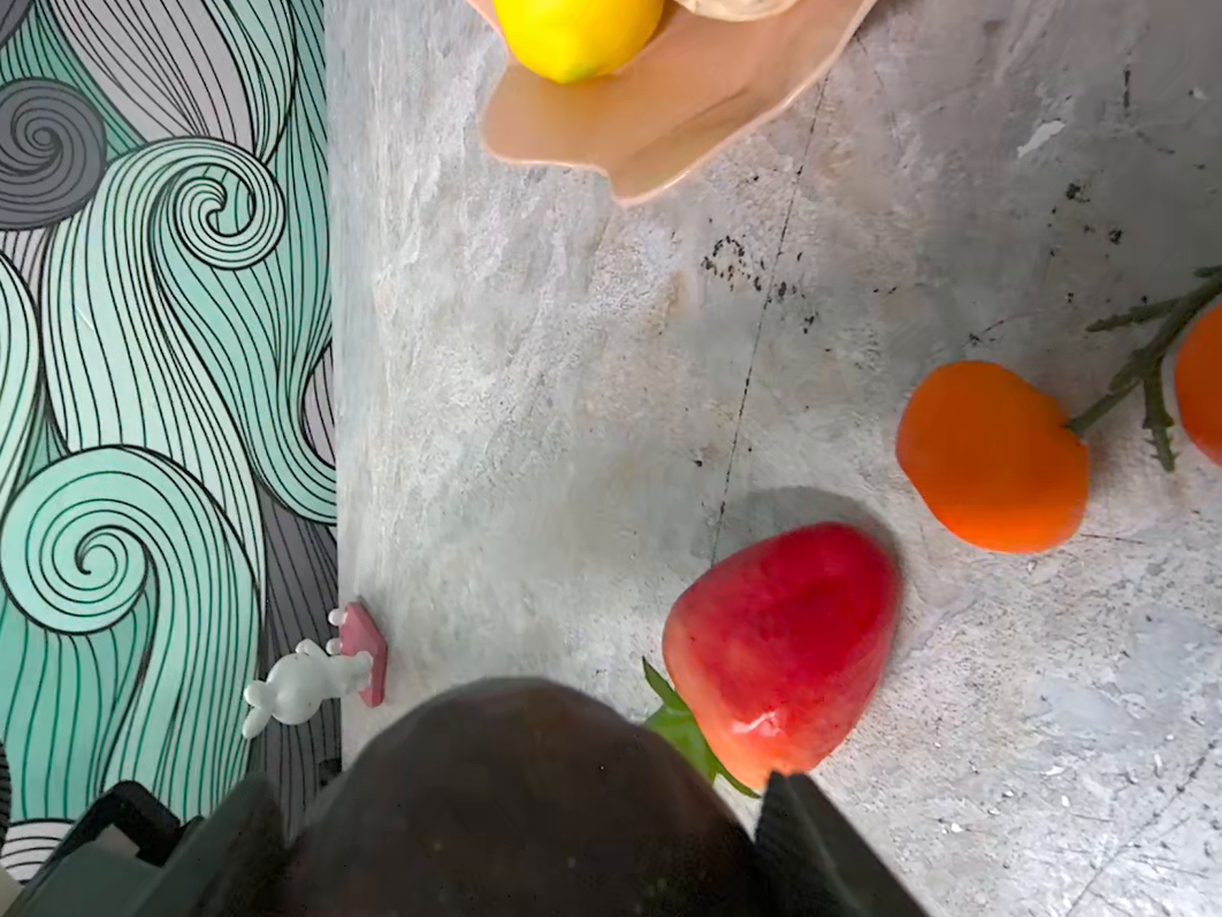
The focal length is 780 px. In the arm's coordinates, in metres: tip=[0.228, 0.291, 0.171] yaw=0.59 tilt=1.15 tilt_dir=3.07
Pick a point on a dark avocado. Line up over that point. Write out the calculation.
Dark avocado: at (521, 909)
Spot straight below the gripper: (510, 817)
Gap right in the picture ≈ 0.019 m
Gap up in the picture ≈ 0.000 m
Picture right, in the arm's axes = (cos(yaw), sin(yaw)) = (cos(0.59), sin(0.59)) = (0.831, 0.556)
Picture up, in the arm's axes = (-sin(yaw), cos(yaw)) = (-0.556, 0.831)
Move = gap right × picture right + gap up × picture up = 0.019 × (0.831, 0.556) + 0.000 × (-0.556, 0.831) = (0.016, 0.011) m
Goal = tip + move = (0.228, 0.291) + (0.016, 0.011) = (0.244, 0.302) m
Distance to move = √(0.016² + 0.011²) = 0.019 m
Lined up already (within 0.02 m)? 0.019 < 0.02, so yes
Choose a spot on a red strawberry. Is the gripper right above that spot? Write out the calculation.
Red strawberry: at (781, 626)
Spot straight below the gripper: (510, 817)
Gap right in the picture ≈ -0.069 m (measured parallel to the ground, though from here the point appears right of the landing spot)
Gap up in the picture ≈ -0.001 m
Picture right, in the arm's axes = (cos(yaw), sin(yaw)) = (cos(0.59), sin(0.59)) = (0.831, 0.556)
Picture up, in the arm's axes = (-sin(yaw), cos(yaw)) = (-0.556, 0.831)
Move = gap right × picture right + gap up × picture up = -0.069 × (0.831, 0.556) + (-0.001) × (-0.556, 0.831) = (-0.057, -0.039) m
Goal = tip + move = (0.228, 0.291) + (-0.057, -0.039) = (0.171, 0.252) m
Distance to move = √((-0.057)² + (-0.039)²) = 0.069 m
Lined up (within 0.02 m)? 0.069 ≥ 0.02, so no
